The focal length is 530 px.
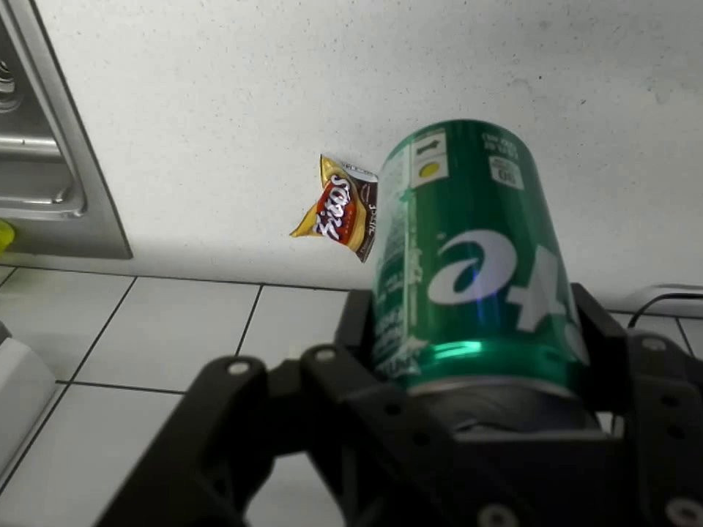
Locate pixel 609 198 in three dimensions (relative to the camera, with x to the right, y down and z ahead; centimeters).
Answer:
(31.5, -7.9, 64.4)

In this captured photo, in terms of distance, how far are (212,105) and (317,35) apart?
6.12 inches

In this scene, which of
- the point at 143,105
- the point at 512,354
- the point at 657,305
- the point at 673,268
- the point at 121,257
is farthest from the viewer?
the point at 121,257

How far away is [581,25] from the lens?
1.692 feet

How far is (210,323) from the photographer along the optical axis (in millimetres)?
777

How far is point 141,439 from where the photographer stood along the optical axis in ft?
2.117

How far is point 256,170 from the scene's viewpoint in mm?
685

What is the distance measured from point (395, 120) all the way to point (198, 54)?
0.756 feet

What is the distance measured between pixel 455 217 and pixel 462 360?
0.144 feet

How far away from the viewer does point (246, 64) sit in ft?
1.938

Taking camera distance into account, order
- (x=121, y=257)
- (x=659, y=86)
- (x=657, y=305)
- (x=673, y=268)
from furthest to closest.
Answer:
(x=121, y=257), (x=657, y=305), (x=673, y=268), (x=659, y=86)

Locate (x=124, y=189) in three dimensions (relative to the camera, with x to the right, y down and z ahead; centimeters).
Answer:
(-31.1, -10.1, 73.8)

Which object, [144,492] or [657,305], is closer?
[144,492]

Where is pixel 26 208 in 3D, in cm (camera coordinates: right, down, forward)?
(-47.1, -7.9, 78.6)

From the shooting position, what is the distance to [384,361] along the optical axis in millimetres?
135

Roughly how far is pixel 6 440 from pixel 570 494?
0.701m

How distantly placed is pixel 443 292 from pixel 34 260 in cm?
89.3

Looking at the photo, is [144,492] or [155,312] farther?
[155,312]

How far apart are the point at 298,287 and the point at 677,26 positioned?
0.573 metres

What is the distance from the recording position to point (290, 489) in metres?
0.591

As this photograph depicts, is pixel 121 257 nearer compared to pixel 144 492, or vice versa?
pixel 144 492

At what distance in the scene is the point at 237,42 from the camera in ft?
1.888

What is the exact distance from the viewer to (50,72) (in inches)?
24.78
